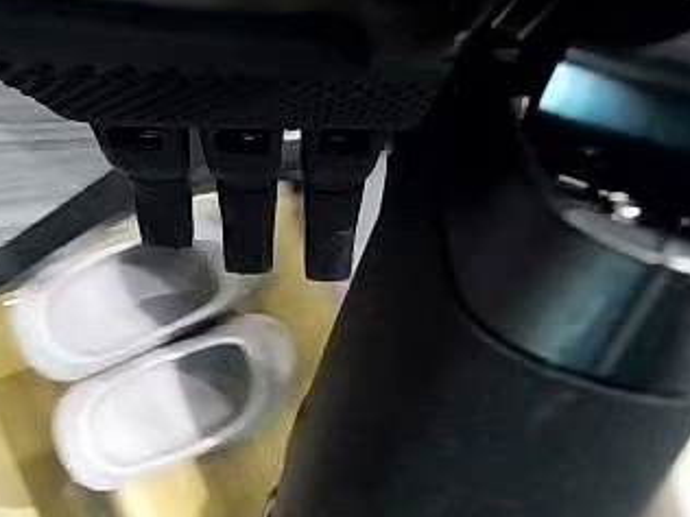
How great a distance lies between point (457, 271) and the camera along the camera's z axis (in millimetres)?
65

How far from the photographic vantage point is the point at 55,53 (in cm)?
6.1

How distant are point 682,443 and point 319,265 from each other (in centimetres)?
11.3

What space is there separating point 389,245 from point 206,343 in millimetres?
483

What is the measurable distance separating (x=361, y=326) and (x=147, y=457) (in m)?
0.46

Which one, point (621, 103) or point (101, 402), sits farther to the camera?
point (101, 402)

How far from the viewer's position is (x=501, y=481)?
7.0cm

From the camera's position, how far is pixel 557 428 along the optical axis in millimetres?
65

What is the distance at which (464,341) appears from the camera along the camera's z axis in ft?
0.21

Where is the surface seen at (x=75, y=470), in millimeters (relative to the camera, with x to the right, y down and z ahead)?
(-192, 150, 463)

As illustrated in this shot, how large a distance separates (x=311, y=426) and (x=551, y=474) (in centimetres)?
3.3

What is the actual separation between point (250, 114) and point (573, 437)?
0.176 ft

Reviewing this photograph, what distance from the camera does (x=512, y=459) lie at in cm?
6.9

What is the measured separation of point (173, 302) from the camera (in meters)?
0.54

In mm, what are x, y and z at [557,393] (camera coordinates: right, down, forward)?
(20, 13, 63)

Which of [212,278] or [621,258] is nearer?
[621,258]

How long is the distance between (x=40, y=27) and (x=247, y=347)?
52.9 cm

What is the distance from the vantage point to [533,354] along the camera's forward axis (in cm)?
6.2

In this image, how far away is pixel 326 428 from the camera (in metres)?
0.09

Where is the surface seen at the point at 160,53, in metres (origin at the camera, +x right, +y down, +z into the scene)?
(-0.017, -0.019, 0.061)
